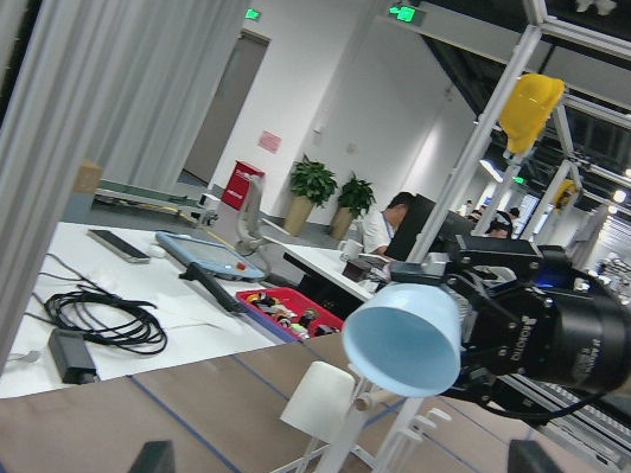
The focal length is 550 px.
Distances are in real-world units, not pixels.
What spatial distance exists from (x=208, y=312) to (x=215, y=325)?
6.2 centimetres

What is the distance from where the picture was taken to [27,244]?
0.482m

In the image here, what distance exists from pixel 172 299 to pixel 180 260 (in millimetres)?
258

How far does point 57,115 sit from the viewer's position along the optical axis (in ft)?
1.464

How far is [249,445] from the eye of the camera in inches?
28.64

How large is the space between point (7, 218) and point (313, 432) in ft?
1.302

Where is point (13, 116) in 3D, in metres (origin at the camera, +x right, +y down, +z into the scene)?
(-0.239, -0.095, 0.433)

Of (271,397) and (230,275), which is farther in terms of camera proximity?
(230,275)

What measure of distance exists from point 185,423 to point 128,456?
0.373 feet

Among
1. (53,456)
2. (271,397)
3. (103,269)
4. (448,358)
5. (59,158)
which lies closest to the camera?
(448,358)

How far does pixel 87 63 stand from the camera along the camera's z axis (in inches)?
17.63

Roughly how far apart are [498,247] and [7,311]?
433 millimetres

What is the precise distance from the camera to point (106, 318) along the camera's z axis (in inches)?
39.93

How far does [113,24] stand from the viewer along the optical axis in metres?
0.453

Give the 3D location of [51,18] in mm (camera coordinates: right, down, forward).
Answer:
(-199, -165, 415)

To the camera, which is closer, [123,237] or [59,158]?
[59,158]

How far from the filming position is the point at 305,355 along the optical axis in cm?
111.1

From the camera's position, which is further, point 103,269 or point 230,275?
point 230,275

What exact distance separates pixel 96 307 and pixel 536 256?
86.4 cm

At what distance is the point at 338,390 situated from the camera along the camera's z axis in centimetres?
65.4

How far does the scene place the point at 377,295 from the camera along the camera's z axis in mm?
427

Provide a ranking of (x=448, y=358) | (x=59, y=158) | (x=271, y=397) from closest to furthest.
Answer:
1. (x=448, y=358)
2. (x=59, y=158)
3. (x=271, y=397)

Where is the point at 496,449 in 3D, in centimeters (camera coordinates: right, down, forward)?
(37.2, 43.9, 112.5)
